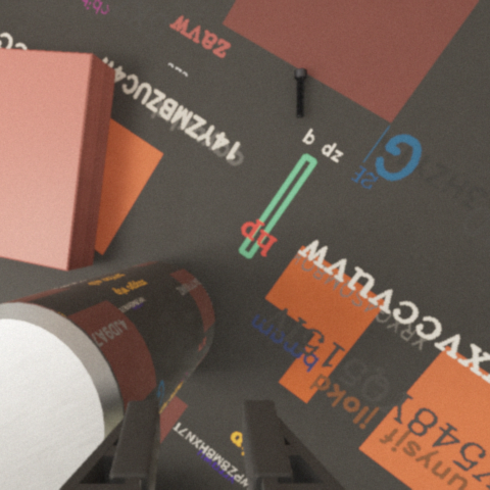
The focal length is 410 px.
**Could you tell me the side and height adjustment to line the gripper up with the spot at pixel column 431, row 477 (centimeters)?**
right by 11.5, down by 9.7

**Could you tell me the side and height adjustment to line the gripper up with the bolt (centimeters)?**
right by 5.0, up by 9.3

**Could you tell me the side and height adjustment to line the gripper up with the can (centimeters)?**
left by 3.8, up by 0.7

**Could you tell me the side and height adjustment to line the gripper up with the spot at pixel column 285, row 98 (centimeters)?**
right by 4.4, up by 8.4

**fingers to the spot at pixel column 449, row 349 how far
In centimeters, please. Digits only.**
15.2

